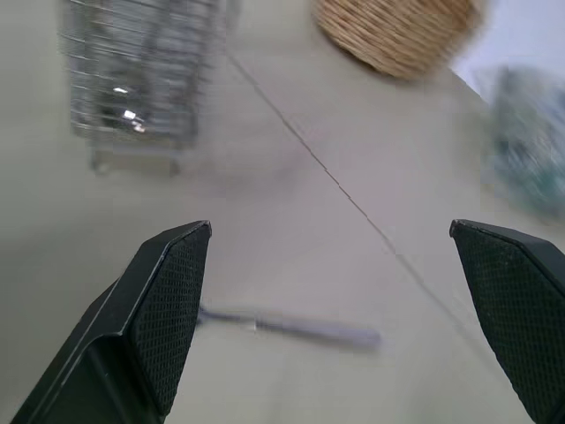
In this image, which is closer: pixel (402, 270) or the spoon near (291, 327)?
Answer:
the spoon near (291, 327)
Please report the distance between the lens and pixel (381, 64). A rough figure will do.
Answer:
Close to 17 inches.
For pixel (326, 47) and pixel (500, 118), whose distance to the camera is larger?
Answer:
Probably pixel (326, 47).
Is pixel (313, 171) more distant from the camera than 8.4 inches?
Answer:
yes
Which is farther away in this picture, pixel (395, 252) or pixel (112, 156)?
Answer:
That's pixel (395, 252).
